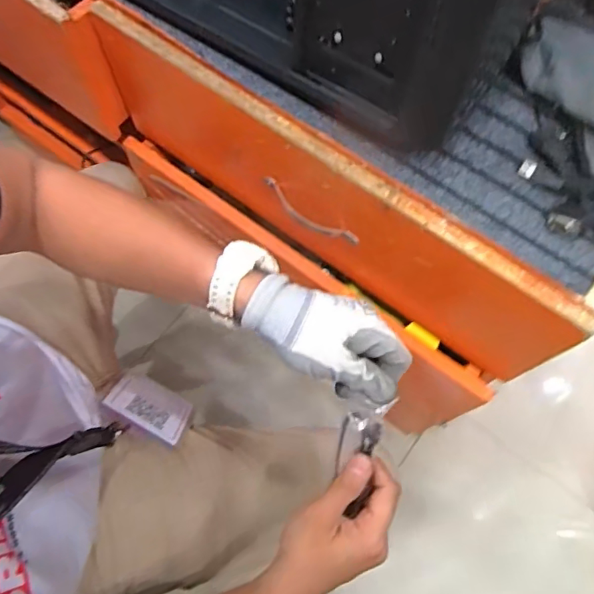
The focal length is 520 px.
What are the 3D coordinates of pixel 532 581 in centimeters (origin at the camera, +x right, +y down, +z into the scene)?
(47.0, 56.8, 104.3)

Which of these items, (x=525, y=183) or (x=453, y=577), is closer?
(x=525, y=183)

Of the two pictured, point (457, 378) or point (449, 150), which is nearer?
point (449, 150)

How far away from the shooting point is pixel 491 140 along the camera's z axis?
51.4cm

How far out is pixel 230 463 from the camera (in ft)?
1.924

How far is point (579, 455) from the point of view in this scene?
1.191 metres

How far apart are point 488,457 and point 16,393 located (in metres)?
0.987

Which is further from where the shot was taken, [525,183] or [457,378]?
[457,378]

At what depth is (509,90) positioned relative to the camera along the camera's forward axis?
54.4cm

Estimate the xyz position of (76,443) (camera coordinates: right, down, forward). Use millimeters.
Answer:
(-183, 122, 434)

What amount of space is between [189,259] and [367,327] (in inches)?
6.49

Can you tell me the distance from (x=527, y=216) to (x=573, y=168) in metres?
0.072

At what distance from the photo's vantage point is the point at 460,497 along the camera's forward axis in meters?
1.097

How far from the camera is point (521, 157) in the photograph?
19.87 inches

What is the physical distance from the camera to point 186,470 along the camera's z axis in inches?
22.84

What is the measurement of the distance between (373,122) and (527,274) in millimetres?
198

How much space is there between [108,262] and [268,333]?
155 millimetres

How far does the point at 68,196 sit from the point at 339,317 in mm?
250

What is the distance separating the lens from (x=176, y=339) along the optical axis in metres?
1.204

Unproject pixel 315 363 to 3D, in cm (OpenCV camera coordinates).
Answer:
(1.4, 5.2, 40.9)

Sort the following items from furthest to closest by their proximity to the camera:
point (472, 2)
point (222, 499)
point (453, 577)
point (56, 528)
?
point (453, 577), point (222, 499), point (56, 528), point (472, 2)

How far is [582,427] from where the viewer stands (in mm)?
1245

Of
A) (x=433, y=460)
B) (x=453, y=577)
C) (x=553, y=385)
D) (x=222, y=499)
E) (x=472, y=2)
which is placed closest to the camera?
(x=472, y=2)
